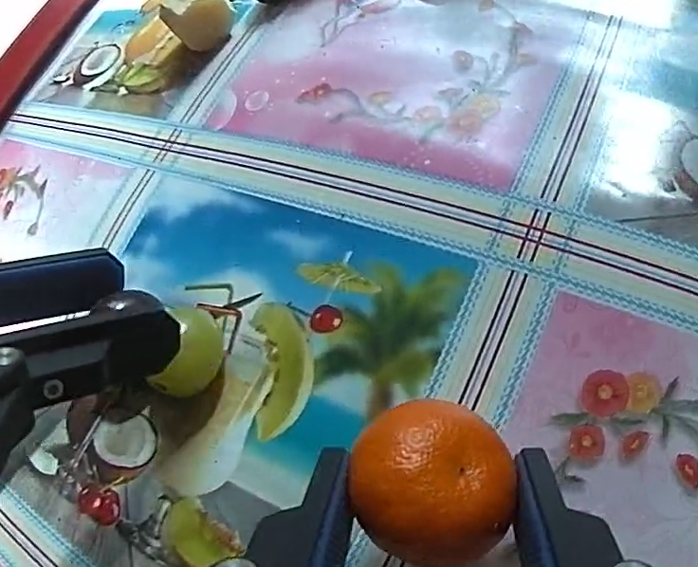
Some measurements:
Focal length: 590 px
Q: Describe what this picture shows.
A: An orange citrus fruit sits between the dark jaws of a gripper above a shiny tablecloth printed with fruit, flowers and a beach scene, with another dark mechanical part at the left.
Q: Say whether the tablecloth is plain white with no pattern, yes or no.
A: No, the tablecloth isn't plain white.
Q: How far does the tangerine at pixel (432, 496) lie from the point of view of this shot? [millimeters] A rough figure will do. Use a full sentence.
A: Measured from the camera, the tangerine at pixel (432, 496) is 101 millimetres away.
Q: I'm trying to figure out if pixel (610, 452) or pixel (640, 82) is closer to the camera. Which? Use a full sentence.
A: Of the two, pixel (610, 452) and pixel (640, 82), the one nearest the camera is pixel (610, 452).
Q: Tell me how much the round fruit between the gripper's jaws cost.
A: The photo can't show what the fruit cost, so I can't tell.
